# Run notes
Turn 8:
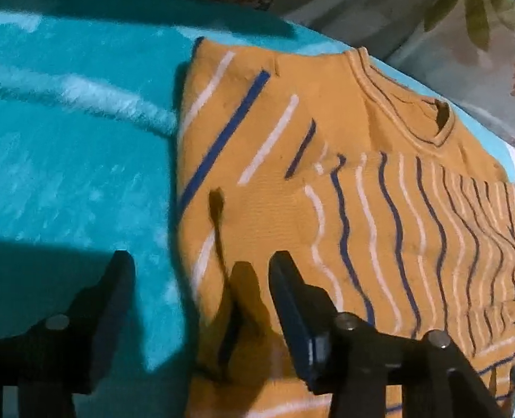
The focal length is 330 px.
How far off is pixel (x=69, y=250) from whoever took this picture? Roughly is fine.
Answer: around 0.13 metres
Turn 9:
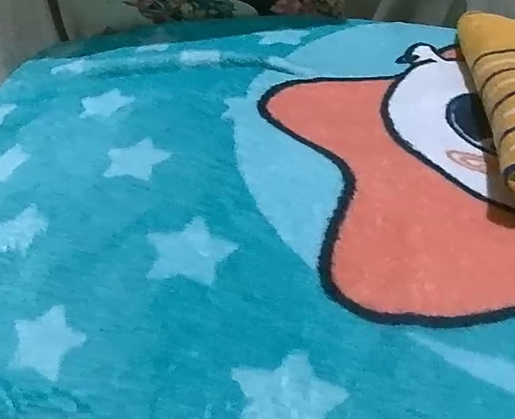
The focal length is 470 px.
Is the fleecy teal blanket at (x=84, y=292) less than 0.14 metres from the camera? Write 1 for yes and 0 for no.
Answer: 0
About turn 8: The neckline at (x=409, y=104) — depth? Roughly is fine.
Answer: around 0.27 metres
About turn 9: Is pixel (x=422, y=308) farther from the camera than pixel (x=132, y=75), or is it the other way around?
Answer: pixel (x=132, y=75)
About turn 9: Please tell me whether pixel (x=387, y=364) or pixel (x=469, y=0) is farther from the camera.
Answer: pixel (x=469, y=0)
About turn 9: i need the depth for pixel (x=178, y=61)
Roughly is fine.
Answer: around 0.47 metres
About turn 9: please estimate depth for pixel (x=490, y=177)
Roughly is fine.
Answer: around 0.31 metres
